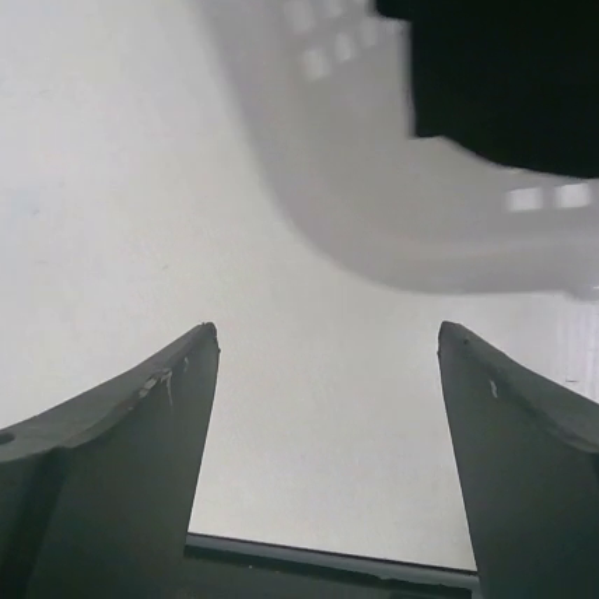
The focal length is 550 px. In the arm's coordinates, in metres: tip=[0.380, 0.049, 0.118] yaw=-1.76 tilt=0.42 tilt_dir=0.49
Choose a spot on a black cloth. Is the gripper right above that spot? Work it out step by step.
Black cloth: pixel (580, 52)
Spot straight below the gripper: (392, 190)
Offset right in the picture ≈ 0.062 m
Offset up in the picture ≈ 0.059 m
Picture right, in the arm's axes = (cos(yaw), sin(yaw)) = (cos(-1.76), sin(-1.76)) = (-0.188, -0.982)
Picture up, in the arm's axes = (-sin(yaw), cos(yaw)) = (0.982, -0.188)
Move = offset right × picture right + offset up × picture up = 0.062 × (-0.188, -0.982) + 0.059 × (0.982, -0.188) = (0.046, -0.072) m
New position = tip + move = (0.380, 0.049) + (0.046, -0.072) = (0.426, -0.023) m
Length of the move = √(0.046² + (-0.072)²) = 0.085 m
Lined up (within 0.02 m)? 0.085 ≥ 0.02, so no
